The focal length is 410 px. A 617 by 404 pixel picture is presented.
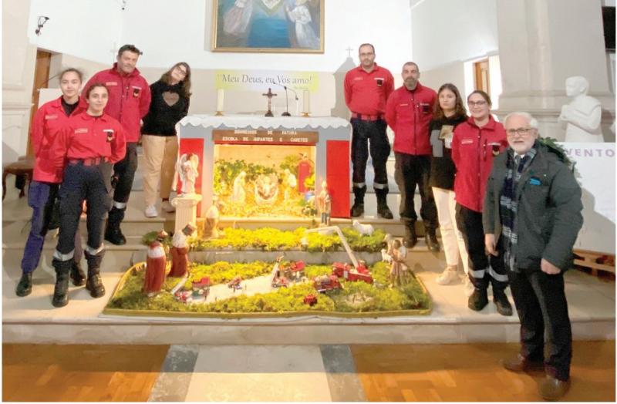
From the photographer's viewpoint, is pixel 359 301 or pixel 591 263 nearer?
pixel 359 301

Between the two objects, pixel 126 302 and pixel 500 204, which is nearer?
pixel 500 204

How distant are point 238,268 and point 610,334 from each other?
2.63 m

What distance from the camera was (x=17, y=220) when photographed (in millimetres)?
3924

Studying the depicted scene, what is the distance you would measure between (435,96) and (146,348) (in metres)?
2.94

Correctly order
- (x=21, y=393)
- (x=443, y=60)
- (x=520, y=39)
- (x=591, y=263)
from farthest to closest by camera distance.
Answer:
1. (x=443, y=60)
2. (x=520, y=39)
3. (x=591, y=263)
4. (x=21, y=393)

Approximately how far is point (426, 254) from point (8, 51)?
460 cm

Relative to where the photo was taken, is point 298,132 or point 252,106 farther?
point 252,106

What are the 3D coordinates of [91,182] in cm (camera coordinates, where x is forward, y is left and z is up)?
(266, 141, 13)

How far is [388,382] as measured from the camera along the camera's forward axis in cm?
218

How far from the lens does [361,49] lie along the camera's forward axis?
399 cm

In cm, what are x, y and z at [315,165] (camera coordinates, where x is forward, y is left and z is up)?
(403, -6, 36)

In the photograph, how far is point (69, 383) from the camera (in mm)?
2133

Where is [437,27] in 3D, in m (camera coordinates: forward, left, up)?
(6.03, -1.90, 2.57)

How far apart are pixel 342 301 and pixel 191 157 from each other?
1859mm

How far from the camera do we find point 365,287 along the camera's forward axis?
115 inches

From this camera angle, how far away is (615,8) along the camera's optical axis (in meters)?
4.22

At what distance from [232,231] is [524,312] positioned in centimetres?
241

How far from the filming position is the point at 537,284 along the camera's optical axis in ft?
6.68

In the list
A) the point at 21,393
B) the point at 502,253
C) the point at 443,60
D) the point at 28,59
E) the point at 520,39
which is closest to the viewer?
the point at 21,393

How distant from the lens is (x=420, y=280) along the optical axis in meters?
3.10

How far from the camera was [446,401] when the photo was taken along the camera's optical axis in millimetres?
2016

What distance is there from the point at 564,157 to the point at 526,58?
101 inches
